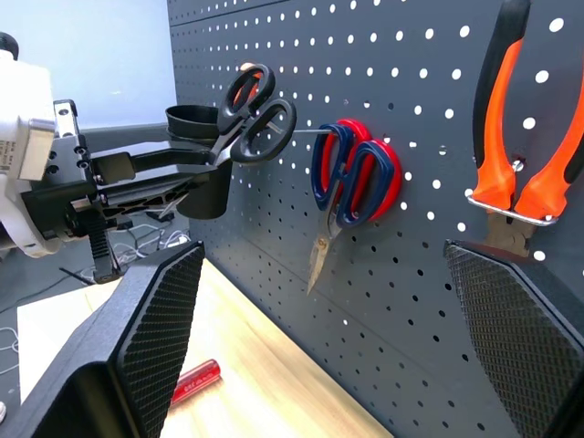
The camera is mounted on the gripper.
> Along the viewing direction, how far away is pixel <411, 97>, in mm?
roughly 252 mm
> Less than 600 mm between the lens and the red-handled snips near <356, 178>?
yes
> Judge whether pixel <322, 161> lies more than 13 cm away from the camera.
yes
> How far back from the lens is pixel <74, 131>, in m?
roughly 0.211 m
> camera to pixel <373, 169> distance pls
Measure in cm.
roughly 27.7 cm
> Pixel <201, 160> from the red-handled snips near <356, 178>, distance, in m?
roughly 0.117 m
